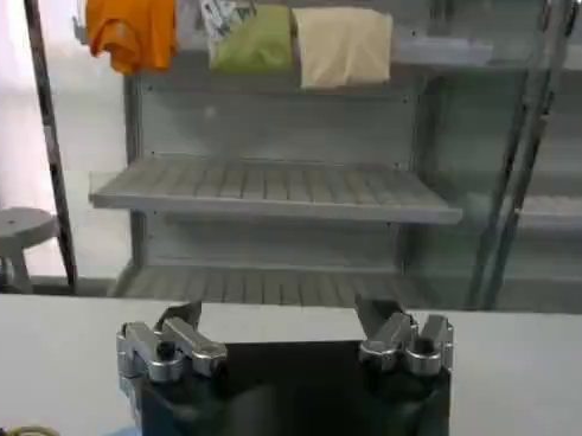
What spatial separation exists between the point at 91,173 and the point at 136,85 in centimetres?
34.6

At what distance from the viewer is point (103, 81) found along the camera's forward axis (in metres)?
1.270

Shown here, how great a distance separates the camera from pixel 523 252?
1374 millimetres

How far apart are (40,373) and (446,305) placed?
993mm

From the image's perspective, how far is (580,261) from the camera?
1.404 metres

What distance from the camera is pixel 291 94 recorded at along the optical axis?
1.205 metres

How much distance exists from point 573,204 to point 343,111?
677 mm

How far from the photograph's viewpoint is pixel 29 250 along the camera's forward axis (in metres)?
1.537

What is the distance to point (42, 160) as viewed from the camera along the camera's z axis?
4.881 ft

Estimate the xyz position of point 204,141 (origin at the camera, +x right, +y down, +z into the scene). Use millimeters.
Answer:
(-278, -243, 1246)

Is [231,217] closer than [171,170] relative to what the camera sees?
No

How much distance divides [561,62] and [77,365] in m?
0.909

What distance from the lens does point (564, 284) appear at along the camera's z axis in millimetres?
1388

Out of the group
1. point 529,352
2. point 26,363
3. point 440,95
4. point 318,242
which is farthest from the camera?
point 318,242

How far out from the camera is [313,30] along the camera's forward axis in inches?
32.21

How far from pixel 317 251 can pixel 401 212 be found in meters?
0.458

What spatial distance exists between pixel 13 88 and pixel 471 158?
1558 mm

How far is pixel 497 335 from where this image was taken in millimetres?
403

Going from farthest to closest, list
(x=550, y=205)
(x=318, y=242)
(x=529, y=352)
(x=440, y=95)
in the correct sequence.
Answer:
(x=318, y=242) > (x=440, y=95) > (x=550, y=205) > (x=529, y=352)

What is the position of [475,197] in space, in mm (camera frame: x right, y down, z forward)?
(440, -49, 957)

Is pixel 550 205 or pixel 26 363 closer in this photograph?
pixel 26 363

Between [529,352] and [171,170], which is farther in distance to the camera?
[171,170]

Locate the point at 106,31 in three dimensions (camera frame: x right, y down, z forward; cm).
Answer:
(-38.1, -38.3, 79.1)
